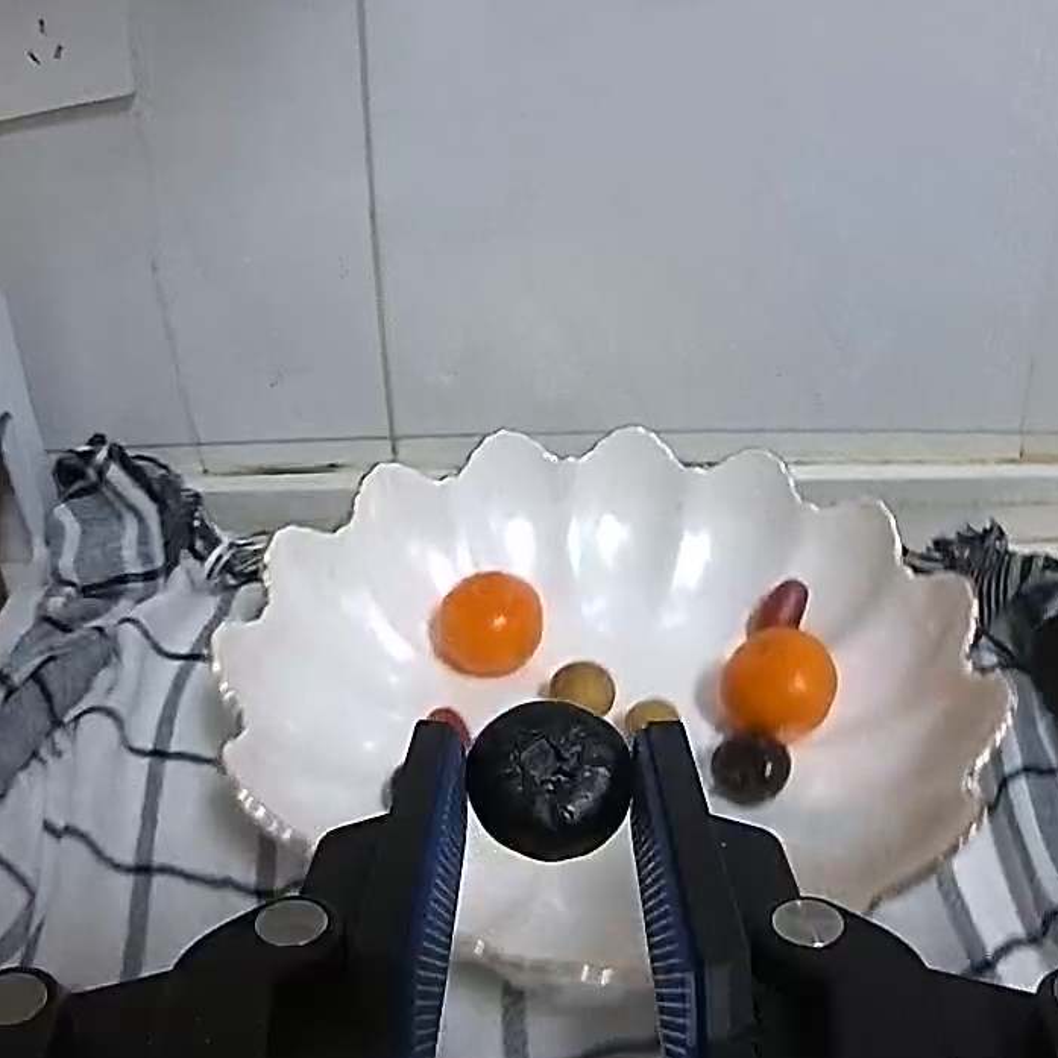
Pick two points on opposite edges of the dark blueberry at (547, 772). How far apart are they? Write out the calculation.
Physical size: about 2.2 cm
Edge pixels: (547, 700), (547, 861)
Apparent size = 861 - 700 = 161 px
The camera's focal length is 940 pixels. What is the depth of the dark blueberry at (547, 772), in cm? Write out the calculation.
Distance = focal length * physical size / apparent size = 940 * 2.2 / 161 = 12.8 cm
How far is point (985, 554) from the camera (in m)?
0.422
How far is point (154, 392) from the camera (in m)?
0.446
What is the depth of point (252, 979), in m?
0.069
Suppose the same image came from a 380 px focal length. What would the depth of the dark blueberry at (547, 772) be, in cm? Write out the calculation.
Distance = focal length * physical size / apparent size = 380 * 2.2 / 161 = 5.2 cm
